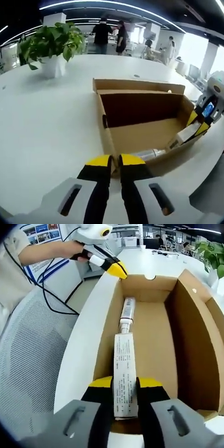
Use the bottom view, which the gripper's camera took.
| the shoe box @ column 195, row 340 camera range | 123 mm |
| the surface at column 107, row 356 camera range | 149 mm |
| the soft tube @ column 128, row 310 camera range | 220 mm |
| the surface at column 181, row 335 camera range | 170 mm |
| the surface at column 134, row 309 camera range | 254 mm |
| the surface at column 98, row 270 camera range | 2058 mm |
